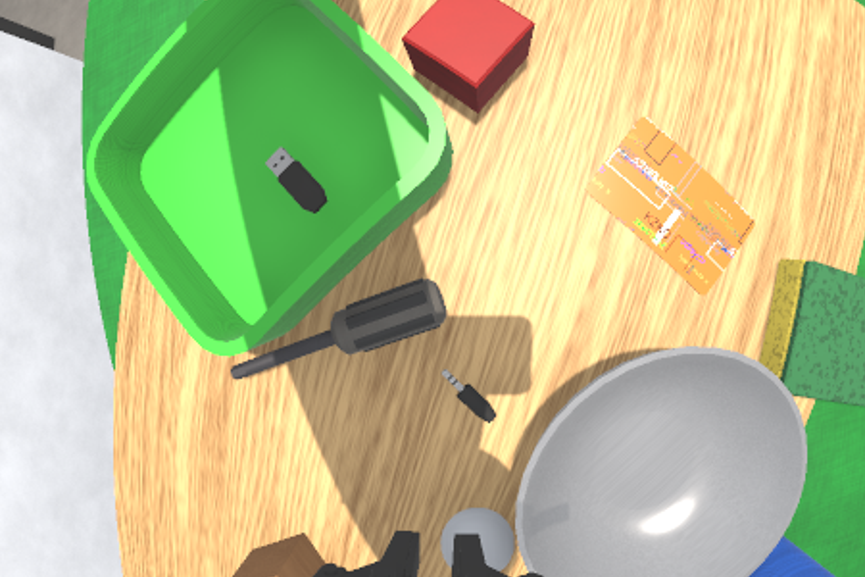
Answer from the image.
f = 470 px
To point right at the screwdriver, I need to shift 4 centimetres to the left and 6 centimetres up.
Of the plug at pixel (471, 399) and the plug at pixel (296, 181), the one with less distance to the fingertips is the plug at pixel (471, 399).
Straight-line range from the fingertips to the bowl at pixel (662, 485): 16 centimetres.
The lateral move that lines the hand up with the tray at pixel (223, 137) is 13 centimetres to the left.
